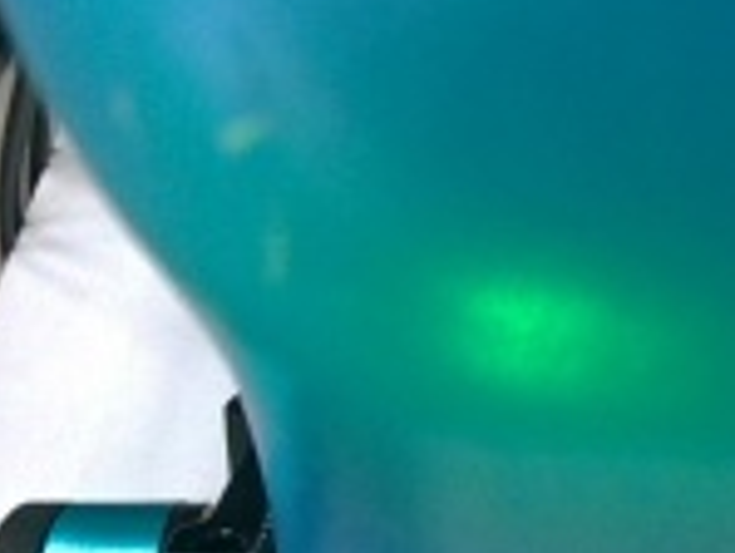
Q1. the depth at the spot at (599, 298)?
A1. 1.9 inches

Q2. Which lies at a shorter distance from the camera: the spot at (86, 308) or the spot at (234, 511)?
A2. the spot at (234, 511)

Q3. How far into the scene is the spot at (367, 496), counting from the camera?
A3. 2.4 inches

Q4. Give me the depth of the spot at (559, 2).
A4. 1.8 inches

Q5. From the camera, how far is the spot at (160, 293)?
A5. 12.8 inches

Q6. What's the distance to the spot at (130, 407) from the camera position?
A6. 11.6 inches

